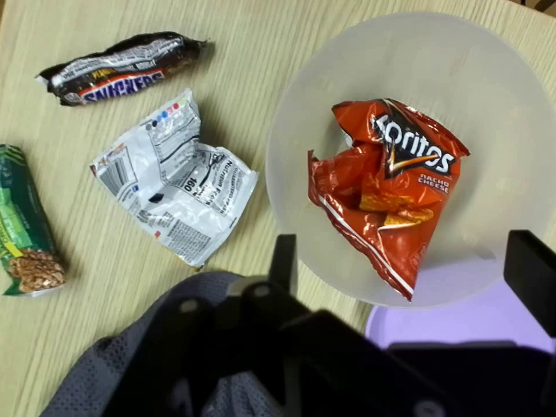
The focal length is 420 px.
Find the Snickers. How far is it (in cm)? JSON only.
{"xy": [123, 69], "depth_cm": 34.7}
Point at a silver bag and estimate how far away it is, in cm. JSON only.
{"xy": [181, 179], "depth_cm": 34.9}
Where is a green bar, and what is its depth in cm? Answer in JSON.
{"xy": [13, 214], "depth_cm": 36.8}
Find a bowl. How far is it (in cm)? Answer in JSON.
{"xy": [504, 116], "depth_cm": 33.5}
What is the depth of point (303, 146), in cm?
32.4
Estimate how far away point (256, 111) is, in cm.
37.1
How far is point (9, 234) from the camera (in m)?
0.370
